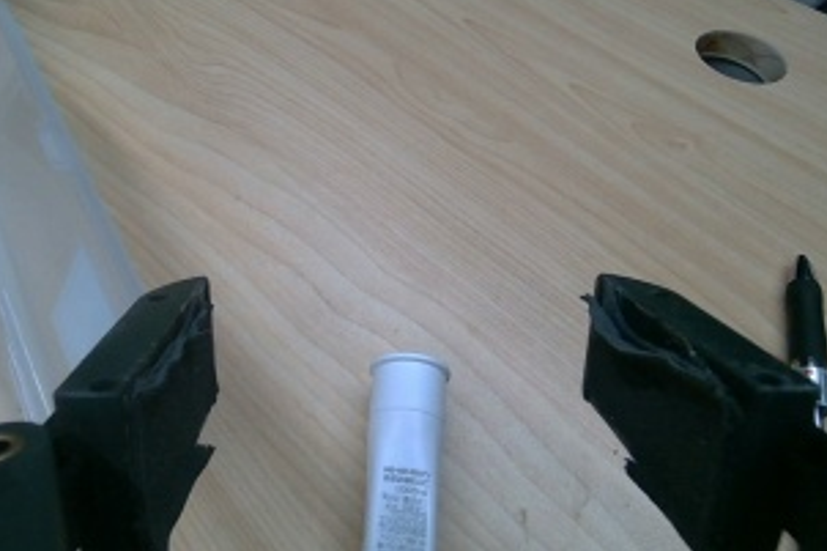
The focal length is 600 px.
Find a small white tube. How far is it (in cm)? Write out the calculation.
Location: (409, 390)
Edge pixels: (368, 475), (436, 479)
Span in the image = √((436 - 368)² + (479 - 475)²) = 68 px
True span ≈ 2.0 cm
Distance = focal length × true span / span in the image = 600 × 2.0 / 68 = 17.6 cm
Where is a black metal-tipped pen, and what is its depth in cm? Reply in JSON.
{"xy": [803, 291], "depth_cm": 23.1}
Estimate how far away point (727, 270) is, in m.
0.25
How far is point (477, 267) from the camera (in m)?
0.24
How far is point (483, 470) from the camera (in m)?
0.19
